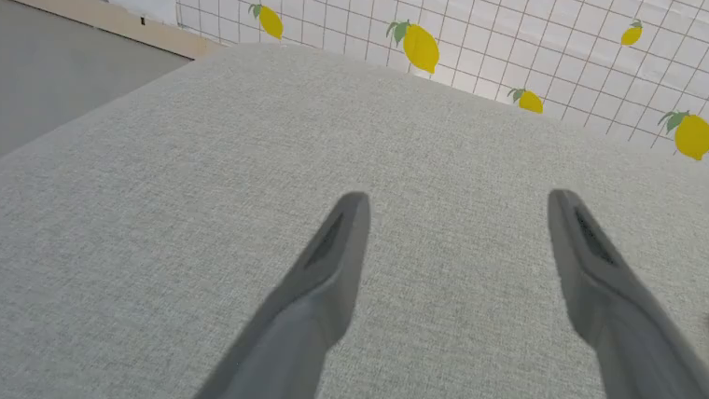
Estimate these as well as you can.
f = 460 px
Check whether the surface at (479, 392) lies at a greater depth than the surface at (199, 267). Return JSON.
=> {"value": false}
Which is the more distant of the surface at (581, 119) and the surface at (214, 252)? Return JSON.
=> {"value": "surface at (581, 119)"}
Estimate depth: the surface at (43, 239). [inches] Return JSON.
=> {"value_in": 9.9}
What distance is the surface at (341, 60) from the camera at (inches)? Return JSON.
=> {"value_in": 18.8}
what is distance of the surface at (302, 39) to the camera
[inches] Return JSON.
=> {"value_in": 40.2}
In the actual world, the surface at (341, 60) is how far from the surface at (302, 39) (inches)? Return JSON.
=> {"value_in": 23.2}
